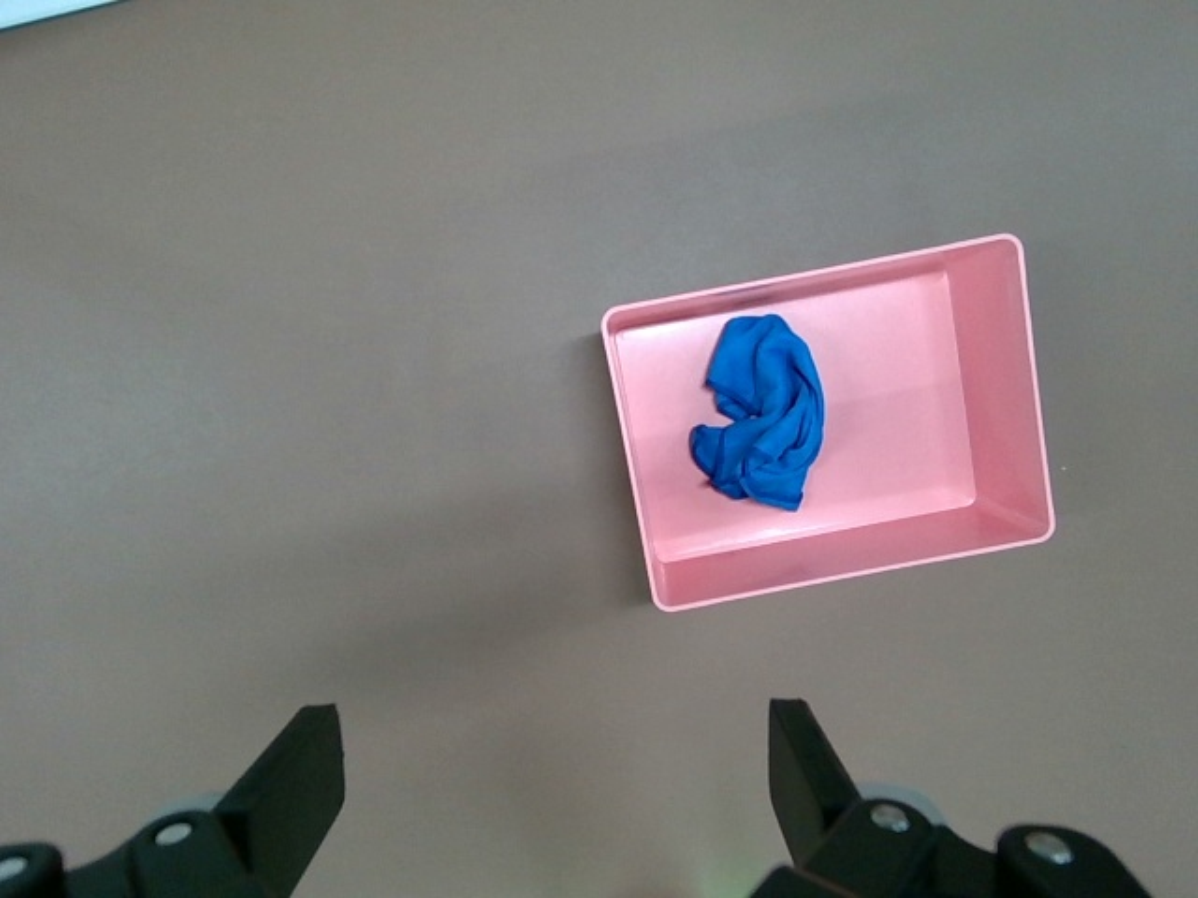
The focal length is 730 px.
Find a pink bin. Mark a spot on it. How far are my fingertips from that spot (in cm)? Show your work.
Where the fingertips would meet: pixel (555, 715), depth: about 16.4 cm
Pink bin: pixel (824, 571), depth: about 58.3 cm
Forward = object depth - fingertip depth = 58.3 - 16.4 = 41.9 cm
Right of the fingertips: about 18.9 cm
Down from the fingertips: about 3.7 cm
Total distance = sqrt(forward^2 + right^2 + down^2) = sqrt(41.9^2 + 18.9^2 + 3.7^2) = 46.1 cm
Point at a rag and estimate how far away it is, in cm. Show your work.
Pixel: (759, 414)
Edge pixels: (714, 396), (822, 424)
Size in the image = sqrt((822 - 714)^2 + (424 - 396)^2) = 112 px
True size: about 9.5 cm
Depth = focal length * true size / size in the image = 730 * 9.5 / 112 = 61.9 cm
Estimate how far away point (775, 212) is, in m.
0.622
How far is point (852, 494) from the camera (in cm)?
65.7
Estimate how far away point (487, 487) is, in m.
0.652
